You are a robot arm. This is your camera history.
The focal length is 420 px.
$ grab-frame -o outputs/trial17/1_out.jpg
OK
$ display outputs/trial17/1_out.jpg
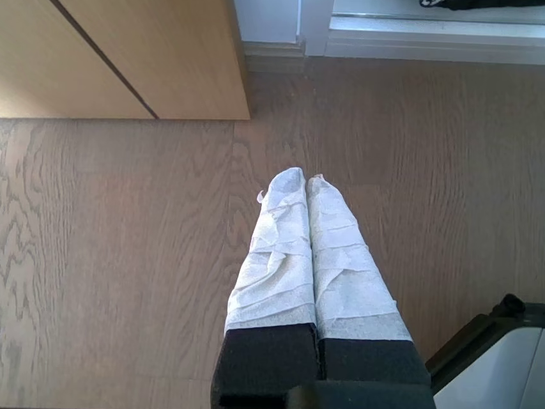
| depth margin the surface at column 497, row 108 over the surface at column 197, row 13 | 329 millimetres |
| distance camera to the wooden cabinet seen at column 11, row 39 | 446 millimetres |
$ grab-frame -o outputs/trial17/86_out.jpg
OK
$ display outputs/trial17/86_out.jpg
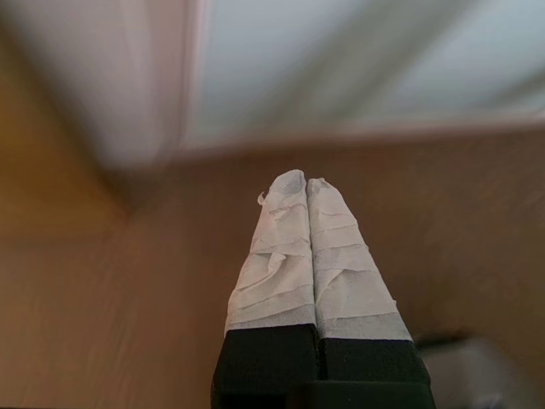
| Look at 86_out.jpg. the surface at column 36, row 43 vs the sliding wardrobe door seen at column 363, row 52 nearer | The surface at column 36, row 43 |
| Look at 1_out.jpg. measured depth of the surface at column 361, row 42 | 698 millimetres |
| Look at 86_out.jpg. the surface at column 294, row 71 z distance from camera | 597 millimetres |
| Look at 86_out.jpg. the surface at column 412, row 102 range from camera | 790 millimetres |
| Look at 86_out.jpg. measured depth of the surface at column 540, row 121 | 1035 millimetres |
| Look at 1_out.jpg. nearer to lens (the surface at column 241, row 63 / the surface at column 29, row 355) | The surface at column 241, row 63 |
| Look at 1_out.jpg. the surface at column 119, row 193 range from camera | 704 millimetres |
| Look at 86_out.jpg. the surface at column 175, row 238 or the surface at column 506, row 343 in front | The surface at column 175, row 238 |
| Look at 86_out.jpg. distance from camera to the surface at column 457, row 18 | 525 millimetres |
